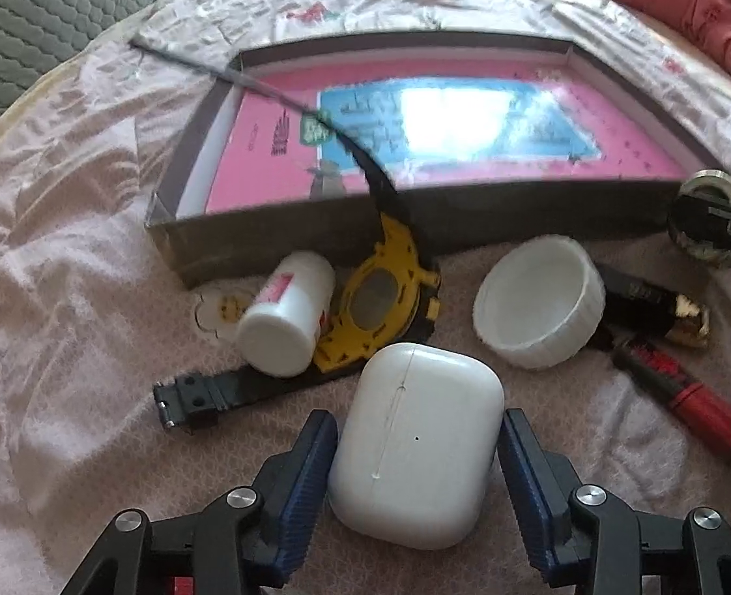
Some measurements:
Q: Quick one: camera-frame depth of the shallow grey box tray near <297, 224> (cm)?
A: 15.2 cm.
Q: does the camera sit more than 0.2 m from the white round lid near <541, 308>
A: No.
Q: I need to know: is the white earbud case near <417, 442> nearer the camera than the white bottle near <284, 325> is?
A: Yes.
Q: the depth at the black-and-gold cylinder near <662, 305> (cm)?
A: 13.8 cm.
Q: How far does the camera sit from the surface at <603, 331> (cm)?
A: 14.5 cm.
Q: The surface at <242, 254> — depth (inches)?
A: 6.3 in.
